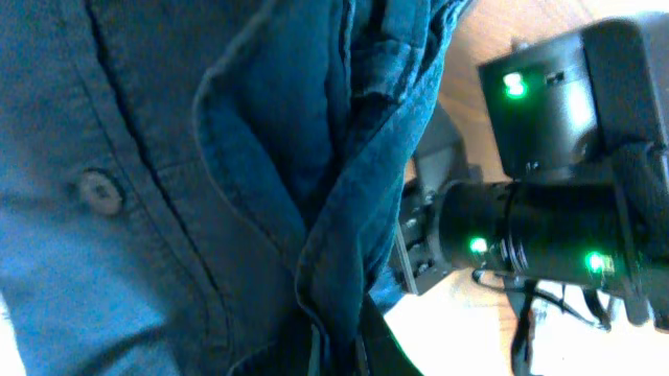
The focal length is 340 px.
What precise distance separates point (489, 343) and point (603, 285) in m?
0.382

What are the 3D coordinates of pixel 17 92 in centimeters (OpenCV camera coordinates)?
(-14.8, -4.4, 15.6)

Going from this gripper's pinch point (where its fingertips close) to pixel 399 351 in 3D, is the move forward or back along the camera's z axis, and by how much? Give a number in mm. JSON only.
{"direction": "back", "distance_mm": 31}

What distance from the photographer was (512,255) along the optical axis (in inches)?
6.61

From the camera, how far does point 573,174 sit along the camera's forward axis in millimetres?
138

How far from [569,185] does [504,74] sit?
0.194 feet

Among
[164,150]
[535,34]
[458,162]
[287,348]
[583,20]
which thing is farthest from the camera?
[583,20]

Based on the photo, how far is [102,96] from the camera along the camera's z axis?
0.550 feet

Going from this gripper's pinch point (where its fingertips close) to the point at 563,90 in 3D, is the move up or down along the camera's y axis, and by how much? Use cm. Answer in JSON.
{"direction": "up", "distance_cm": 7.0}

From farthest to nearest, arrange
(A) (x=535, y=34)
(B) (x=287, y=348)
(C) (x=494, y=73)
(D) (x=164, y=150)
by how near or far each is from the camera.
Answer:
1. (A) (x=535, y=34)
2. (D) (x=164, y=150)
3. (C) (x=494, y=73)
4. (B) (x=287, y=348)

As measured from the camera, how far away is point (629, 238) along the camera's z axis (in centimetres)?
13.0

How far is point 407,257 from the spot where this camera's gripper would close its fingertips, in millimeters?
124

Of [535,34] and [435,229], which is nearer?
[435,229]

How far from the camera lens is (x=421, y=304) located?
0.380 metres

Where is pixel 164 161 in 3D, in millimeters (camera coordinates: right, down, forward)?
(-88, -14, 172)

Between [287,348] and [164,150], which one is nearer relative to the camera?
[287,348]

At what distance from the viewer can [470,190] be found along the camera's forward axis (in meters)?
0.196

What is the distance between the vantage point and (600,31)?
11.4 centimetres

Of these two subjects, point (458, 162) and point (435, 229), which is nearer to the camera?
point (435, 229)

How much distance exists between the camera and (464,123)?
1.308 ft

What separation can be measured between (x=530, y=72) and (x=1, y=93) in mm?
228

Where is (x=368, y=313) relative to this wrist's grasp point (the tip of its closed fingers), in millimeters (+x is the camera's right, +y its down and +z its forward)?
(8, -4, -16)

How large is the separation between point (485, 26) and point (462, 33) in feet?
0.157

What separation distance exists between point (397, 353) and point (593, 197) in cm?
12.6

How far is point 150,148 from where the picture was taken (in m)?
0.172

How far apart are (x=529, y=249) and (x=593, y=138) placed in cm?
5.8

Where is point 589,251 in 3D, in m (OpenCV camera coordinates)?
(0.106, 0.027, 0.142)
